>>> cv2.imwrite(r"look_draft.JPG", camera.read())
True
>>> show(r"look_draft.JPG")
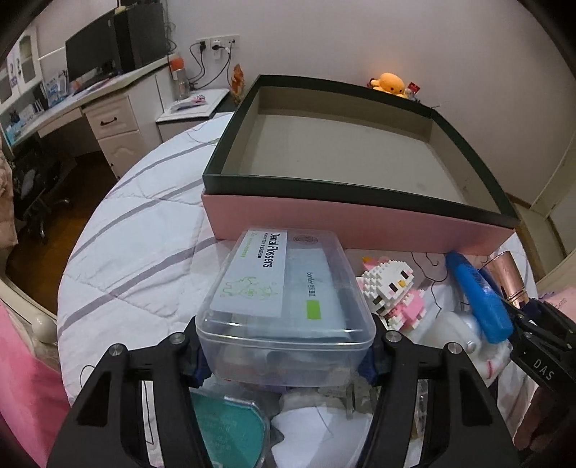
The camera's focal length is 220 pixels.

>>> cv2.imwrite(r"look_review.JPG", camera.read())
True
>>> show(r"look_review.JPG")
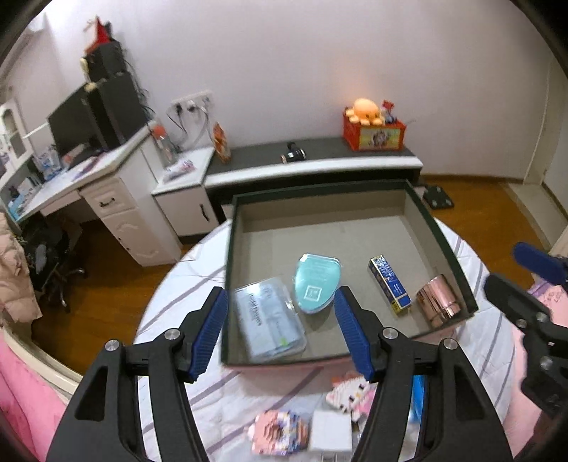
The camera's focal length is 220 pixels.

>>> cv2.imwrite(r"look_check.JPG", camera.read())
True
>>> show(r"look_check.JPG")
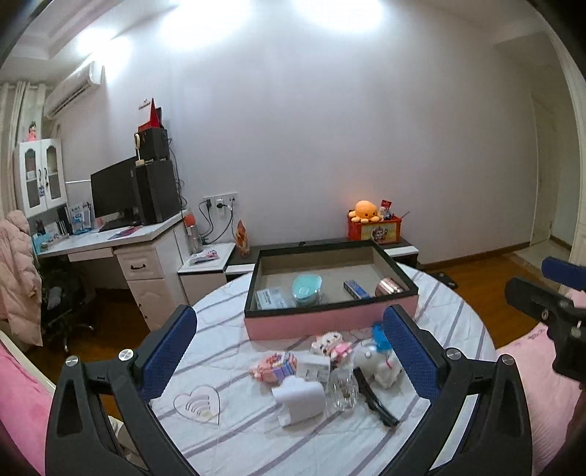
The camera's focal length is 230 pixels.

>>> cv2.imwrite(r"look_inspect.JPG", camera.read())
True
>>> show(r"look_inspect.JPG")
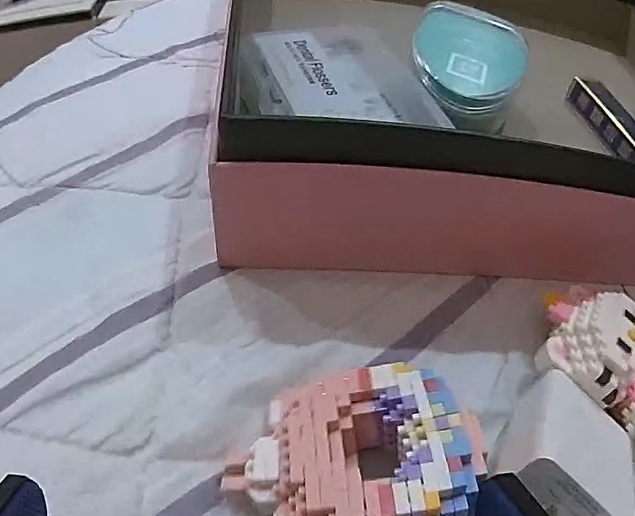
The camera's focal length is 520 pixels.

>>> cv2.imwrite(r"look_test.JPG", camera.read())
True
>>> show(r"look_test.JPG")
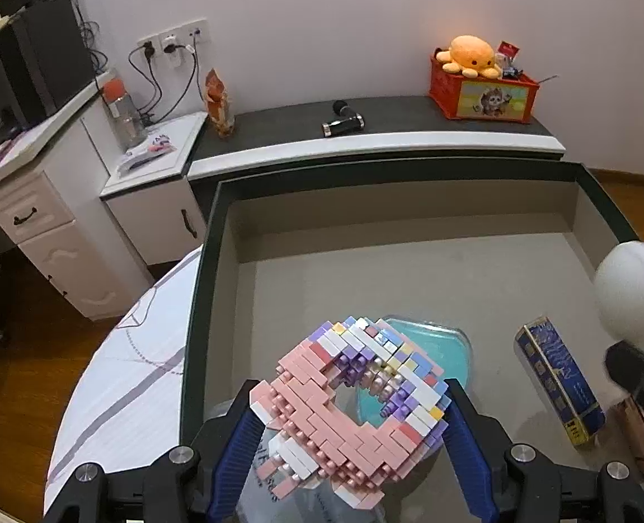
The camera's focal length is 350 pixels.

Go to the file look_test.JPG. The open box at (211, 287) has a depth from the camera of 7.2 inches.
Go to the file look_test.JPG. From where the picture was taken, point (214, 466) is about 2.7 inches away.
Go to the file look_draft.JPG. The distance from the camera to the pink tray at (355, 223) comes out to 5.4 inches.
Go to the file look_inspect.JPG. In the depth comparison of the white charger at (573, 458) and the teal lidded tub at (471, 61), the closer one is the white charger.
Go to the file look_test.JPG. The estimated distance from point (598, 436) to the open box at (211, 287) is 9.6 inches.
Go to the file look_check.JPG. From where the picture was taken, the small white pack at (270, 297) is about 15.0 inches away.
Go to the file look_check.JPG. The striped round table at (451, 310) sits 12.3 inches from the camera.
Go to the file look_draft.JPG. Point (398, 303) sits 4.7 inches from the camera.
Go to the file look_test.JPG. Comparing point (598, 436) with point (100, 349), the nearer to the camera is point (598, 436).
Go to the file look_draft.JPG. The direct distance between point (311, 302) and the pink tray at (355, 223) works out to 3.0 inches.
